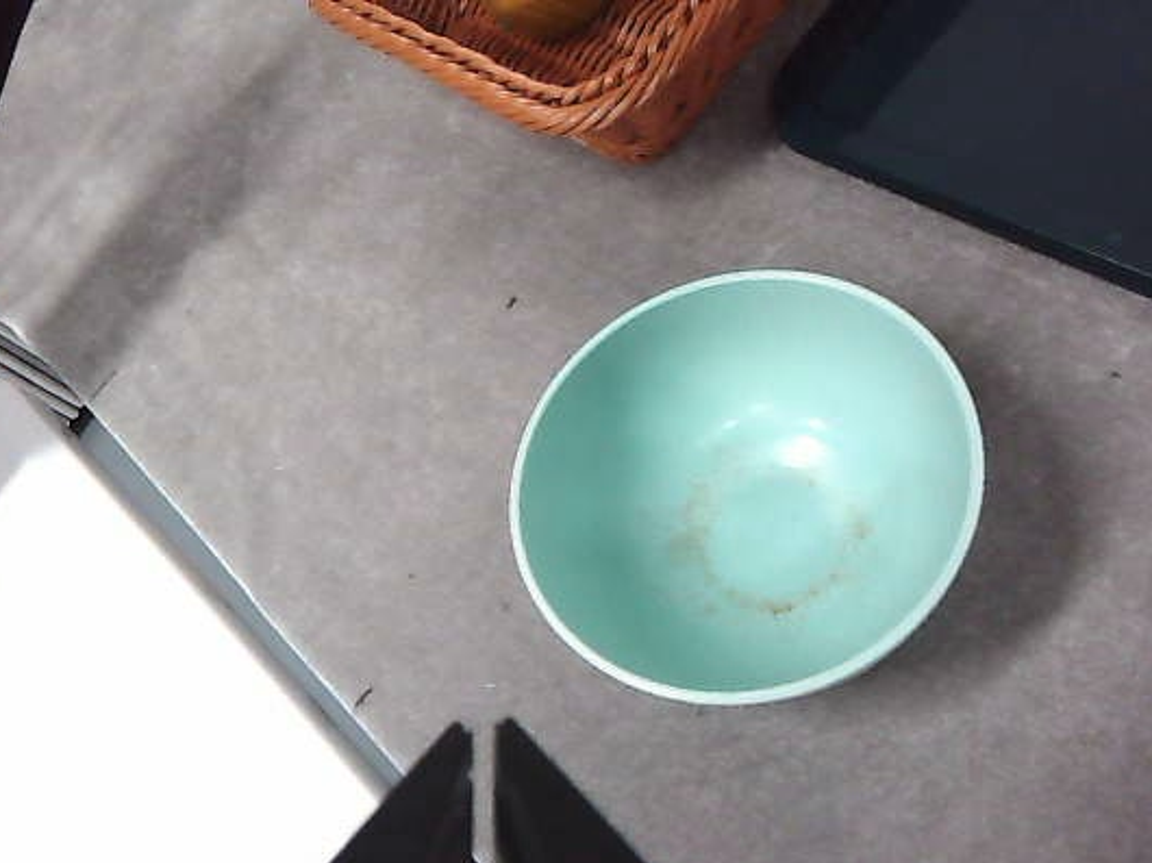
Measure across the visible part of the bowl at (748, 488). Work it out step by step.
Real size ≈ 11.7 cm
Opposite edges: (511, 488), (981, 488)
Size in pixels = 981 − 511 = 470 px
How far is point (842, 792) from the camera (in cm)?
26.7
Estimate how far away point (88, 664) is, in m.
0.406
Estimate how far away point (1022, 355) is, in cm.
28.7
